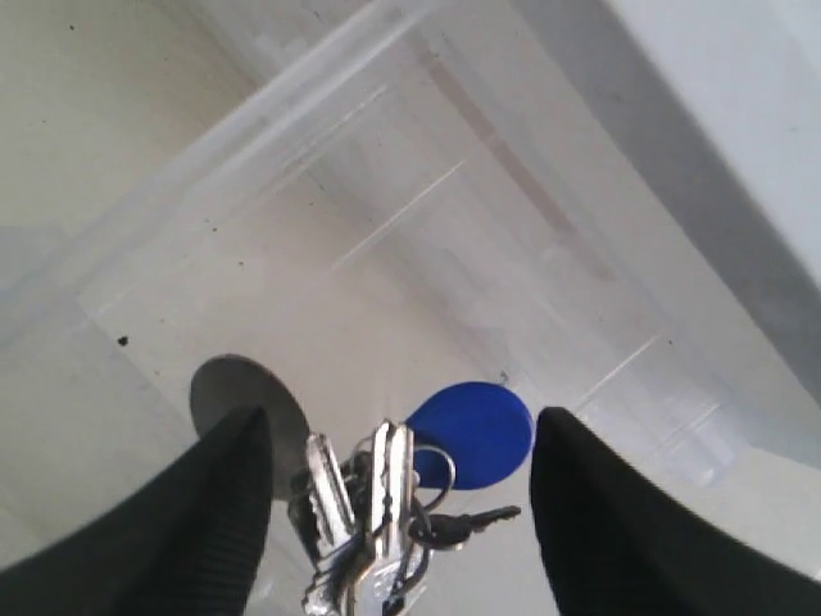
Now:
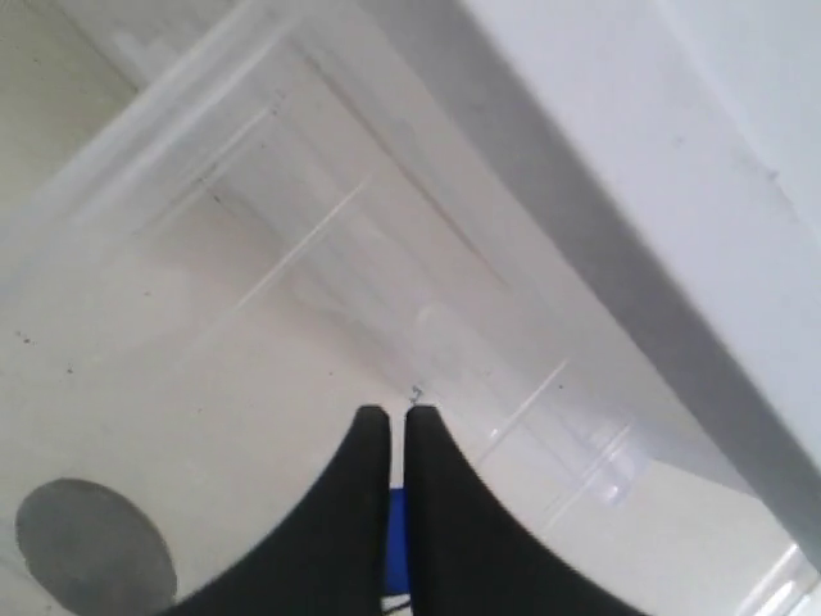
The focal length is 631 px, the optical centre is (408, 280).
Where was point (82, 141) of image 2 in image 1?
[208, 130]
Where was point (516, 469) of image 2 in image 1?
hidden
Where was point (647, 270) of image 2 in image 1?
[754, 233]
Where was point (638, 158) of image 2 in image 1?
[751, 132]
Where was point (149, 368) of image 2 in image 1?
[257, 338]
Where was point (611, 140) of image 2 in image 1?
[728, 115]
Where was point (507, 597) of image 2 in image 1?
on the gripper
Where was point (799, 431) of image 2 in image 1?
out of view
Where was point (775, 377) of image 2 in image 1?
out of view
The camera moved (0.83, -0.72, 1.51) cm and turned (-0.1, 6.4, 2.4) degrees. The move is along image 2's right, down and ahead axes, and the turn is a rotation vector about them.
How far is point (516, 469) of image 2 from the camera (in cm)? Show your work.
In image 1: hidden, so can't triangulate
Estimated depth ≈ 32.6 cm
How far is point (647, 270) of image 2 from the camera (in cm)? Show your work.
In image 1: (754, 233)
Lens distortion: small
With the camera's turn undone = (754, 233) rotated by (0.1, -6.4, -2.4) degrees = (665, 222)
Shift in y = 222 − 270 = -48 px
Pixels from centre = 222 − 280 = -58 px
Depth = (focal length × move down − pixels from centre × move ahead) ÷ shift = (631 × (-0.72) − (-58) × 1.51) ÷ (-48) = (-454.32 − (-87.58)) ÷ (-48) = -366.74 ÷ (-48) = 7.6 cm
